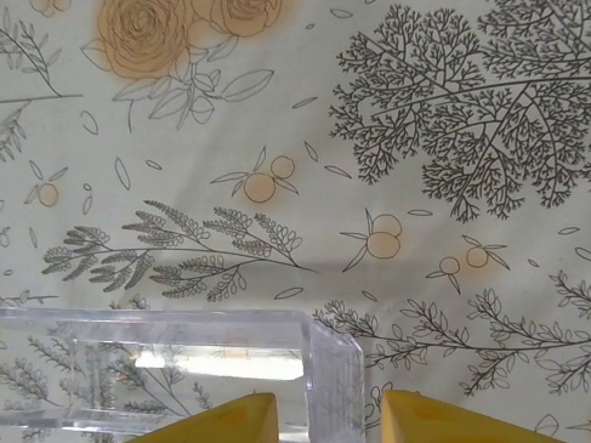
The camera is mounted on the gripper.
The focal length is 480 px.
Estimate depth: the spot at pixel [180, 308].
about 17.8 centimetres
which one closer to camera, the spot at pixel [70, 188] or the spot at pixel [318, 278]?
the spot at pixel [318, 278]
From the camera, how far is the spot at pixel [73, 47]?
about 19.1 centimetres
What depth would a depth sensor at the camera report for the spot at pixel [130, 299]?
about 18.4 centimetres
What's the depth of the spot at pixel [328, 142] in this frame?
about 16.2 centimetres
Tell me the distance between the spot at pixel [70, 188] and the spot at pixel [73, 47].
about 5.5 centimetres
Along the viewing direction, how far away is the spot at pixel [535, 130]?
about 14.4 centimetres
